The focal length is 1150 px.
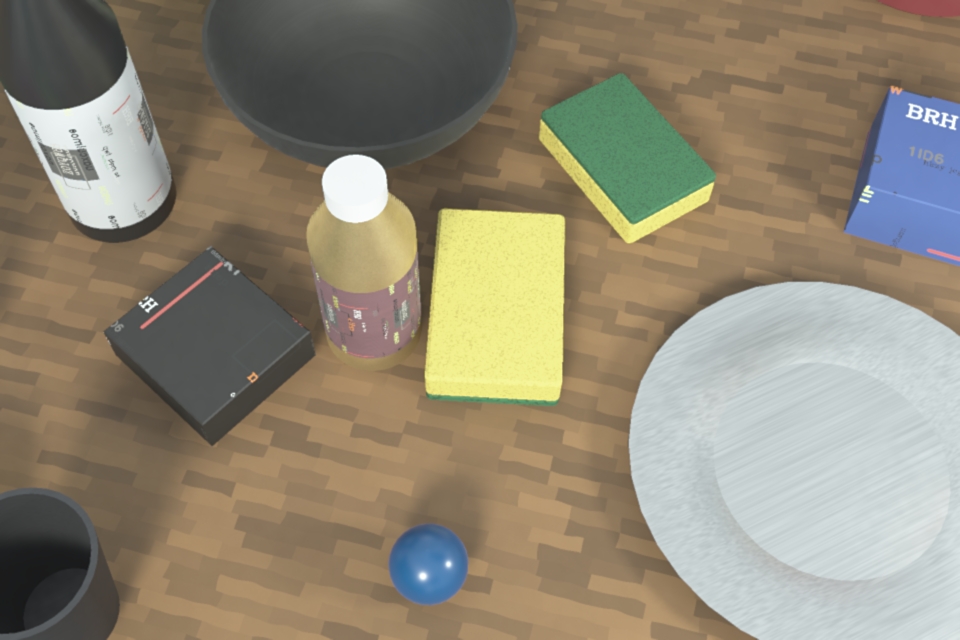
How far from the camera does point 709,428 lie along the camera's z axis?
0.628 meters

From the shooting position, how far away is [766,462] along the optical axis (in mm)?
620

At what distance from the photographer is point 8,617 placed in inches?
21.91

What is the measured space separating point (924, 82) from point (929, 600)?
0.359 metres

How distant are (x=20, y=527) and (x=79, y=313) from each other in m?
0.159

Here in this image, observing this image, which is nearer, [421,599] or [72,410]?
[421,599]

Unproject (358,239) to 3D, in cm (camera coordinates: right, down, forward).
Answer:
(-5.8, -3.9, 55.4)

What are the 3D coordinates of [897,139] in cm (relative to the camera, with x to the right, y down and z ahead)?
(24.6, -10.6, 67.9)

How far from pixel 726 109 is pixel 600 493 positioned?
0.284 metres

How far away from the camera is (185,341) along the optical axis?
24.60 inches

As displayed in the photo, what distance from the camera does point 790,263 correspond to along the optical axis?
0.690 m

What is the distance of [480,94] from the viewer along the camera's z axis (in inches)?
28.33

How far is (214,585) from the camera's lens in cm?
58.6

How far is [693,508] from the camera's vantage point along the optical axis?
1.967 feet

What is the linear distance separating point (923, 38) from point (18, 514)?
2.097 feet

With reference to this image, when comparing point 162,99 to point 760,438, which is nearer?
point 760,438

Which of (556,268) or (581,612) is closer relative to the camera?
(581,612)

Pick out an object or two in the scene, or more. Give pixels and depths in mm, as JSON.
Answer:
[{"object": "ball", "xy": [428, 564], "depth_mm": 553}, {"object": "plate", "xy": [808, 463], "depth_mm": 621}]
